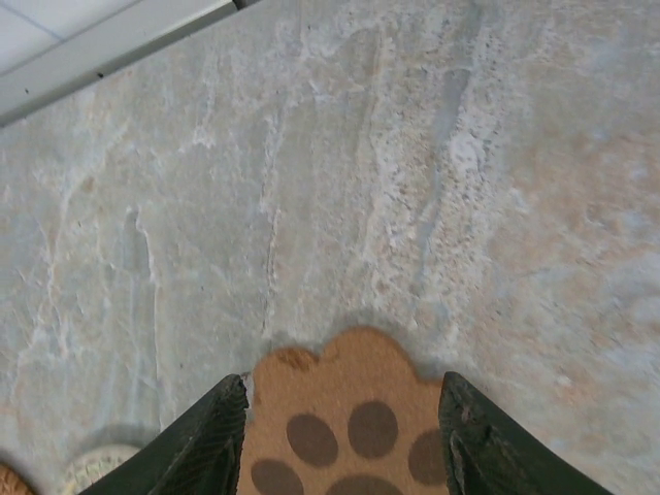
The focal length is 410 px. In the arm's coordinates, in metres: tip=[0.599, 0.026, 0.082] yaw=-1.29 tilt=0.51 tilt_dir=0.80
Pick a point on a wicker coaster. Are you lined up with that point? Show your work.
Wicker coaster: at (97, 463)
Where the gripper would land: (388, 333)
Gap right in the image ≈ -0.145 m
Gap up in the image ≈ -0.073 m
Image right, in the arm's axes = (cos(yaw), sin(yaw)) = (cos(-1.29), sin(-1.29)) = (0.277, -0.961)
Image up, in the arm's axes = (-sin(yaw), cos(yaw)) = (0.961, 0.277)
Move = gap right × image right + gap up × image up = -0.145 × (0.277, -0.961) + (-0.073) × (0.961, 0.277) = (-0.110, 0.119) m
New position = tip + move = (0.599, 0.026) + (-0.110, 0.119) = (0.489, 0.145) m
Distance to move = √((-0.110)² + 0.119²) = 0.162 m
Lined up (within 0.02 m)? 0.162 ≥ 0.02, so no
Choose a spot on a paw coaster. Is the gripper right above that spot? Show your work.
Paw coaster: at (344, 425)
Where the gripper would land: (388, 333)
Gap right in the image ≈ -0.018 m
Gap up in the image ≈ -0.037 m
Image right, in the arm's axes = (cos(yaw), sin(yaw)) = (cos(-1.29), sin(-1.29)) = (0.277, -0.961)
Image up, in the arm's axes = (-sin(yaw), cos(yaw)) = (0.961, 0.277)
Move = gap right × image right + gap up × image up = -0.018 × (0.277, -0.961) + (-0.037) × (0.961, 0.277) = (-0.041, 0.007) m
New position = tip + move = (0.599, 0.026) + (-0.041, 0.007) = (0.558, 0.033) m
Distance to move = √((-0.041)² + 0.007²) = 0.042 m
Lined up (within 0.02 m)? 0.042 ≥ 0.02, so no
